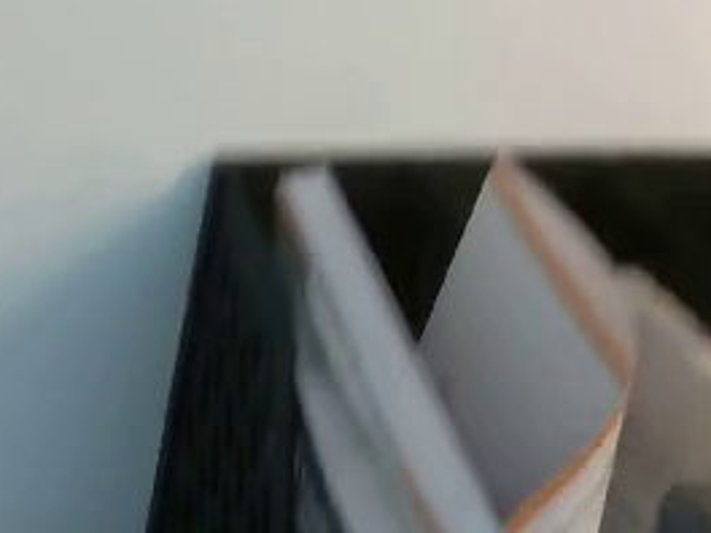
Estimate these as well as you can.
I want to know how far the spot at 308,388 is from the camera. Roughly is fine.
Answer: Its depth is about 21 inches.
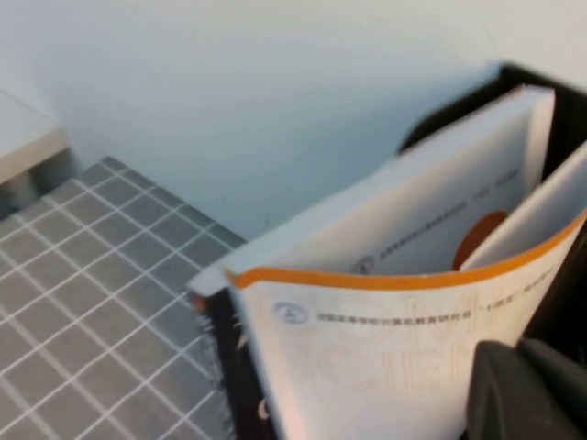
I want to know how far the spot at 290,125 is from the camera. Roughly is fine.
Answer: Its depth is about 19 inches.
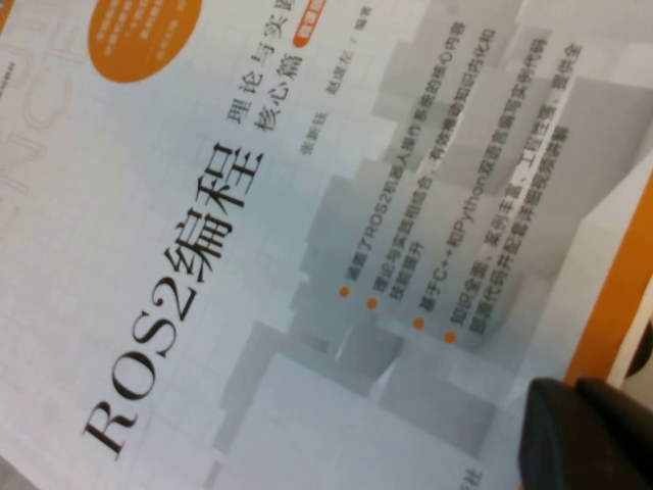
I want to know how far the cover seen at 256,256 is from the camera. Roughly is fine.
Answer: Its depth is about 7 inches.
